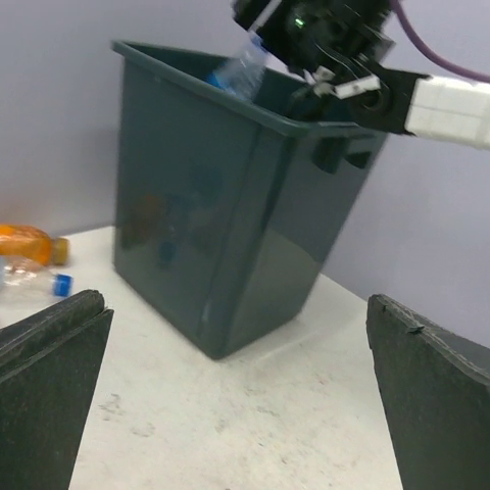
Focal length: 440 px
How far must the fingertips go to be at the bin at (x=241, y=178), in centimeters? Round it.
~33 cm.

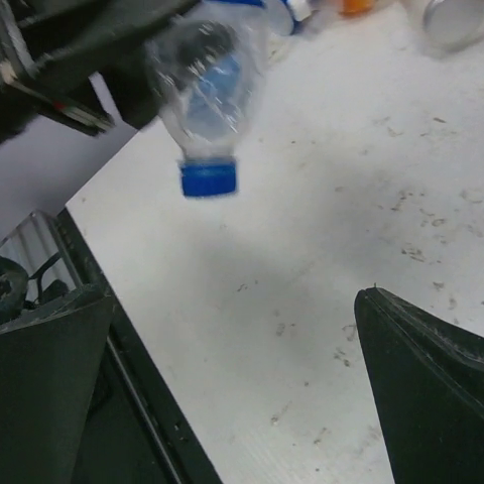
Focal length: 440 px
How far must the fingertips go to be at the bottle at (x=207, y=54), in centimeters? Round it.
~12 cm.

